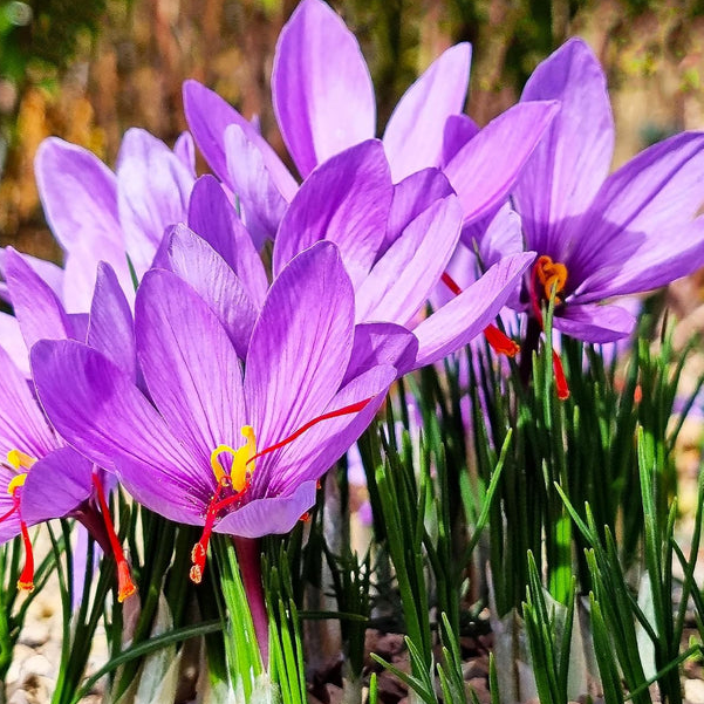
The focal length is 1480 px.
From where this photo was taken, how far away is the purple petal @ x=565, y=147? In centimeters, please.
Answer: 28.4 cm
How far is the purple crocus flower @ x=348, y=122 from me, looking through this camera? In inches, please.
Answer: 11.6 in
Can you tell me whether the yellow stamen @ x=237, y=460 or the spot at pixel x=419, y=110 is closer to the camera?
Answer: the yellow stamen @ x=237, y=460
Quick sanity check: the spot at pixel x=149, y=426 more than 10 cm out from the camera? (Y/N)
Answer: Y
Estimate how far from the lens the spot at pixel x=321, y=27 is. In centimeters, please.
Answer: 29.1 cm
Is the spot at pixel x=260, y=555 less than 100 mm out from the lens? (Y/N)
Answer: N
